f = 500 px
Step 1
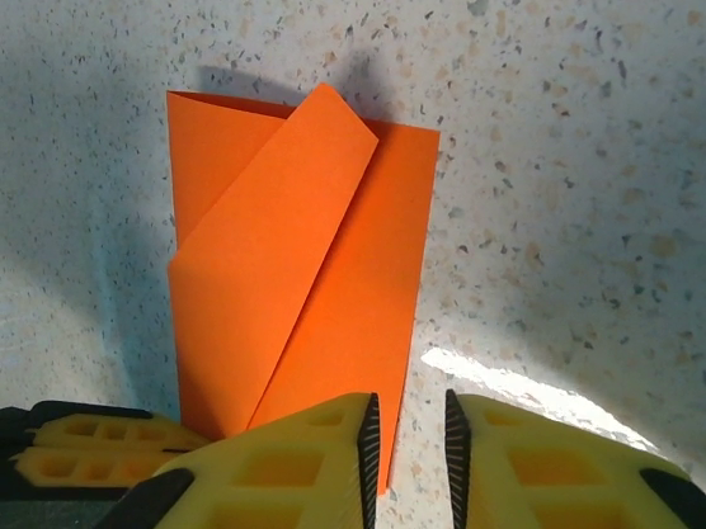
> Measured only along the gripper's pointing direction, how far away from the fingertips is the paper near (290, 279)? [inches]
2.1
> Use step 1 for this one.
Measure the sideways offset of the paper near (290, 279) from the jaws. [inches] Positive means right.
-1.4
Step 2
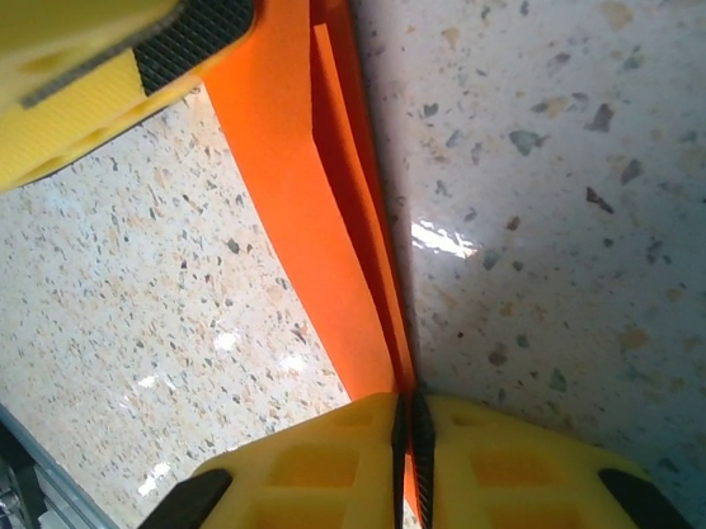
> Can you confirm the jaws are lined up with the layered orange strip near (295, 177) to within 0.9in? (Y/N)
N
